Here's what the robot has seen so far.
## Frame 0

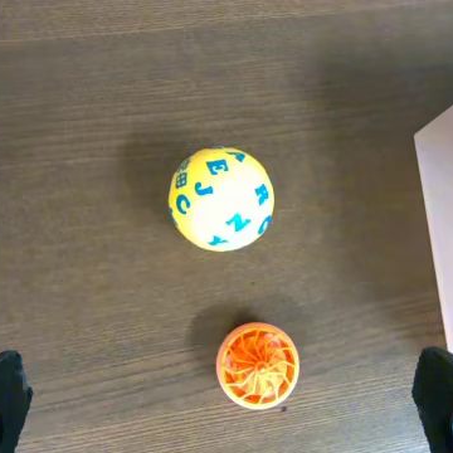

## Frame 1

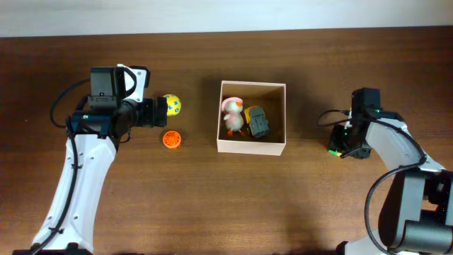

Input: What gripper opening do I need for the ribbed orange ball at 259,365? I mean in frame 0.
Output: 51 mm
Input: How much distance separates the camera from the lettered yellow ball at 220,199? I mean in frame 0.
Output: 232 mm
